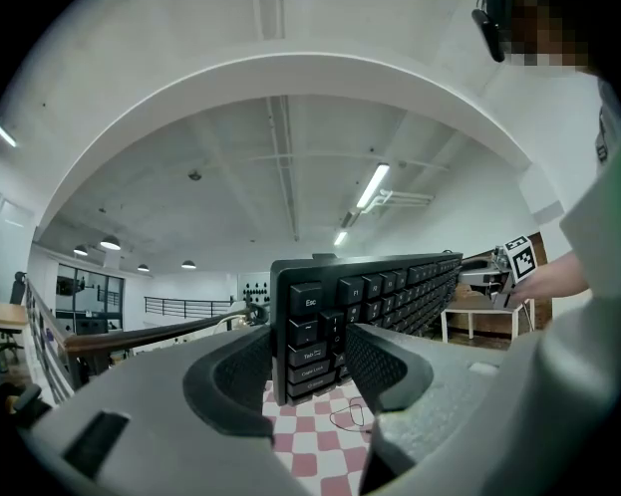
nearer the camera? the point at <246, 191> or the point at <260, 232>
the point at <246, 191>
Which sits closer to the camera, the point at <224, 168> or the point at <379, 223>, in this frame?
the point at <224, 168>
The point at <428, 233>: less than 5.1 feet from camera? True or false?
false
I'm trying to figure out how much farther back the point at <192, 253> is than the point at <419, 165>. Any idea? Roughly is fine.
13 feet
Distance from the point at <419, 165> to the point at <379, 223>? Roughly is fine.
9 feet
Let me check the distance from the point at <428, 233> to the point at <260, 232>. Roughly is fine.
18 feet
